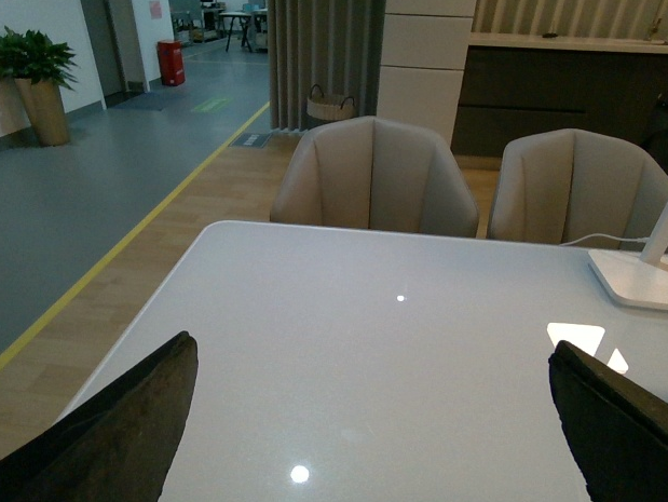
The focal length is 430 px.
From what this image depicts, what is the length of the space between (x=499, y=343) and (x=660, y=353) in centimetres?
22.9

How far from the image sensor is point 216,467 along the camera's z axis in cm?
42.4

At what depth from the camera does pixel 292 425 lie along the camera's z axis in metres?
0.470

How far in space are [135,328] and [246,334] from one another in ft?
0.514

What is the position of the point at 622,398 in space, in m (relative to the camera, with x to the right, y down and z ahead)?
(0.052, 0.027, 0.076)

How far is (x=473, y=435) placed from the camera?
46.7 cm

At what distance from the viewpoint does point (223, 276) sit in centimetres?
72.0

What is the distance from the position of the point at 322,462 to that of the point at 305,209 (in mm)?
583

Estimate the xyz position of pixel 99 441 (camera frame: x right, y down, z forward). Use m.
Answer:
(-0.036, 0.029, 0.065)

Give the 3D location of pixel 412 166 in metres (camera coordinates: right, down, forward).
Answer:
(0.168, -0.179, 0.925)

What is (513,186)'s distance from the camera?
2.908ft

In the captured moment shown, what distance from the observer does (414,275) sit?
0.754 m

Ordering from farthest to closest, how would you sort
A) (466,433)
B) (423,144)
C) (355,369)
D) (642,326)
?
(423,144)
(642,326)
(355,369)
(466,433)

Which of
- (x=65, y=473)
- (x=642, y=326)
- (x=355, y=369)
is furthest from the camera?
(x=642, y=326)

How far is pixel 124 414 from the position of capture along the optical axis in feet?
0.231

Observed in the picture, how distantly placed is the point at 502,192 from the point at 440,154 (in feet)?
0.489

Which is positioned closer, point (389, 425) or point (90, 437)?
point (90, 437)

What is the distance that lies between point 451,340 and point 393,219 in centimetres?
40.4

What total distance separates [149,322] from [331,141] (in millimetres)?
525

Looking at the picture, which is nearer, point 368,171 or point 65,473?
point 65,473

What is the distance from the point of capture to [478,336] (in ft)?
2.008

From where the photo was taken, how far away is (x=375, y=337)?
602mm

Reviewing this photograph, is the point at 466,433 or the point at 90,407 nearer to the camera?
the point at 90,407
